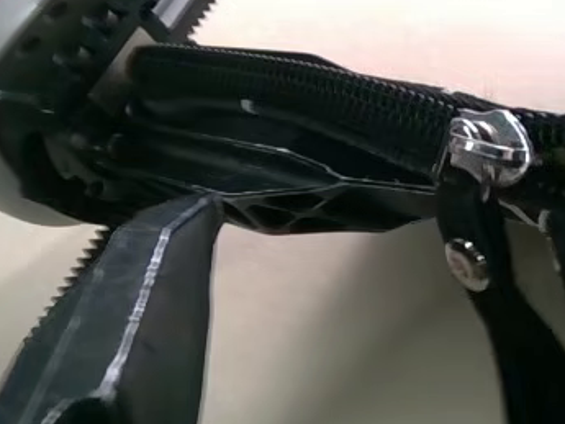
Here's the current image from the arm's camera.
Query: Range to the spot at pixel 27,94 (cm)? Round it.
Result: That's 14 cm.
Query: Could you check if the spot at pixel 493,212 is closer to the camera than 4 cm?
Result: No.
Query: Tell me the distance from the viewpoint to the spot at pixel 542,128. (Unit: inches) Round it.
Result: 3 in.
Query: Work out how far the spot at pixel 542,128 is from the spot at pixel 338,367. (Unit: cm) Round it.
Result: Somewhere around 11 cm.
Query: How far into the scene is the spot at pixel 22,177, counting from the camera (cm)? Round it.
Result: The camera is 15 cm from the spot at pixel 22,177.
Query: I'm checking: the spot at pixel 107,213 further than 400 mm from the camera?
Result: No.
